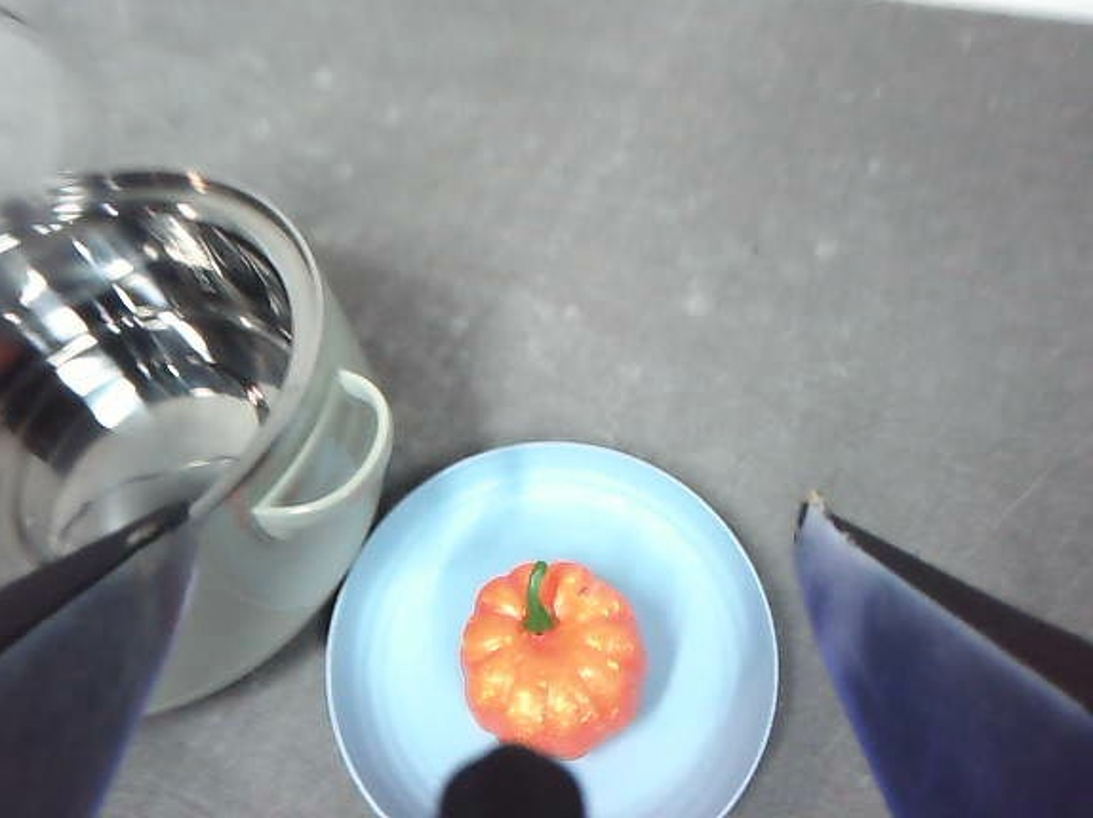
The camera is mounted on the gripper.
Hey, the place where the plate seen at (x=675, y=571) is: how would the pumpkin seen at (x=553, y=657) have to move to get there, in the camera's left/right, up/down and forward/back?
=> right: 63 millimeters, up: 17 millimeters and forward: 69 millimeters
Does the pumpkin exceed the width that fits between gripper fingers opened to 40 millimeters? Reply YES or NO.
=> YES
